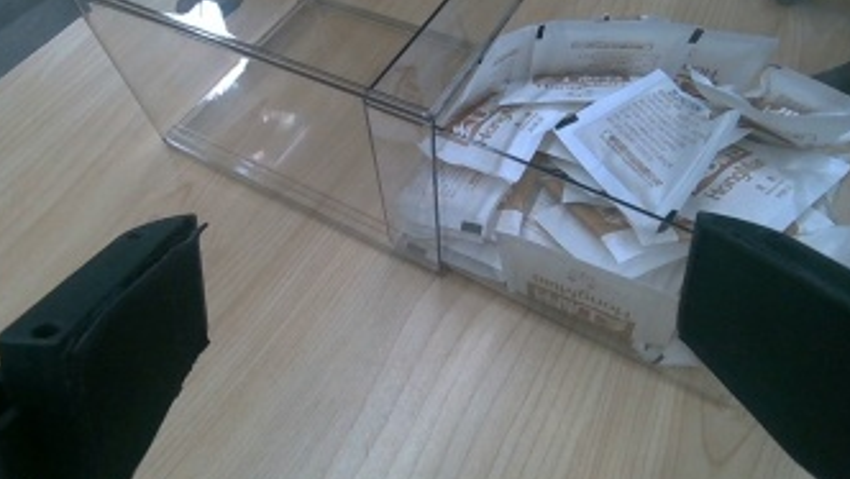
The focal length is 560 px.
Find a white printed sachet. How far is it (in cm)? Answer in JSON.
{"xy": [643, 139], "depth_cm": 20.7}
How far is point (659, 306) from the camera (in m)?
0.194
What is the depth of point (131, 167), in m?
0.323
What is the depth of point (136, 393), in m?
0.073
